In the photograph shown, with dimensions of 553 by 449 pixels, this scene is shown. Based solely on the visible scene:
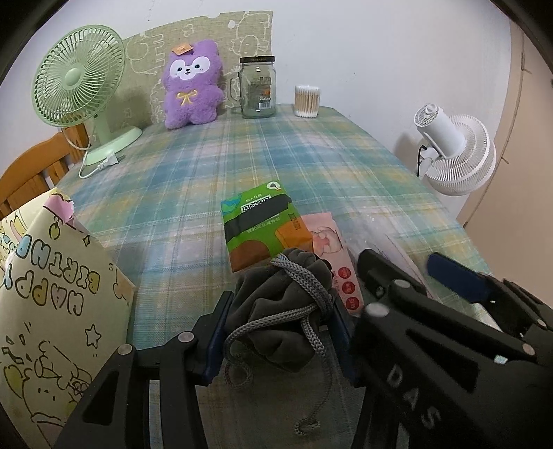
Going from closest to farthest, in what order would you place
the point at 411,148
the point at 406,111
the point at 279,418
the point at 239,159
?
1. the point at 279,418
2. the point at 239,159
3. the point at 406,111
4. the point at 411,148

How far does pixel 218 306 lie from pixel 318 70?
0.58 meters

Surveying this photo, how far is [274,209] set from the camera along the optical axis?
14.7 cm

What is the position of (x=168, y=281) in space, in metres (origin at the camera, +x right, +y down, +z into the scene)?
(-0.081, 0.041, 0.141)

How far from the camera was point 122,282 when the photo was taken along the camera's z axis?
11.4cm

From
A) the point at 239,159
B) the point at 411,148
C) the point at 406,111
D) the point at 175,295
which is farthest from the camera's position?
the point at 411,148

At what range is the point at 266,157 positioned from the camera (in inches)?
10.83

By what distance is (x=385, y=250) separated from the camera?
160 mm

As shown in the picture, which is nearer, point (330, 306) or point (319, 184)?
point (330, 306)

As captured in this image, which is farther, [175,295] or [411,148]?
[411,148]

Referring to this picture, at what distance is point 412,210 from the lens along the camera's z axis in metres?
0.20

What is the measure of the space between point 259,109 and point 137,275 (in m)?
0.39

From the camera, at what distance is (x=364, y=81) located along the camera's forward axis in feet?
1.55

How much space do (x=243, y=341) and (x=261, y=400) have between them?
0.04 metres

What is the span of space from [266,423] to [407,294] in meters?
0.10

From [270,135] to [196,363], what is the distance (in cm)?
33.9

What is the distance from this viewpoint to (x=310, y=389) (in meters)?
0.09

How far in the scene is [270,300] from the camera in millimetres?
93

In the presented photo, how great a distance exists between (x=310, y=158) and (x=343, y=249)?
0.16 meters

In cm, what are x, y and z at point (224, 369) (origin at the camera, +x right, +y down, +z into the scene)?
(-3.0, 8.1, 9.9)

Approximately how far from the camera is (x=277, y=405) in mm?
84

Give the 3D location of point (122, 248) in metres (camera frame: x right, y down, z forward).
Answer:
(-0.144, 0.020, 0.163)

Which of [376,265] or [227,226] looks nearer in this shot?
[376,265]
